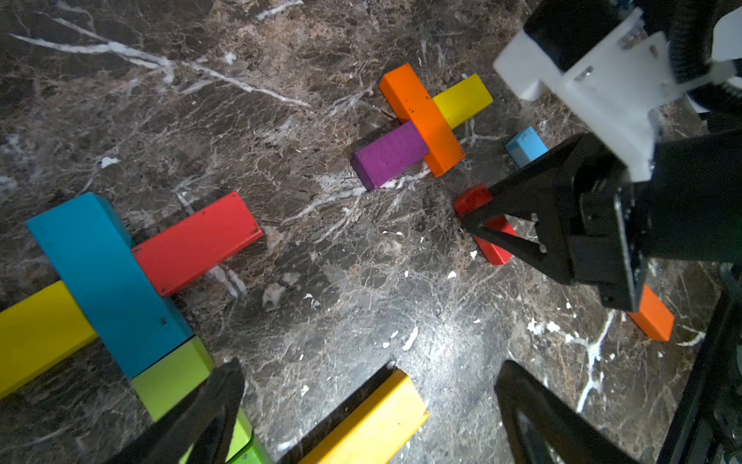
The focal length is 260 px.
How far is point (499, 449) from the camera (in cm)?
19.7
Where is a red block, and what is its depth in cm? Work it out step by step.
Pixel: (196, 240)
Edges: (183, 220), (213, 267)
Apparent span = √((213 - 183)² + (267 - 220)²) = 56 px
True span ≈ 3.0 cm
Depth = focal length · true span / apparent span = 260 · 3.0 / 56 = 13.9 cm
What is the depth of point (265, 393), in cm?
15.8
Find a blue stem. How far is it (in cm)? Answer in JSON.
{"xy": [109, 281], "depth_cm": 13.3}
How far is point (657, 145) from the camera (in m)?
0.13
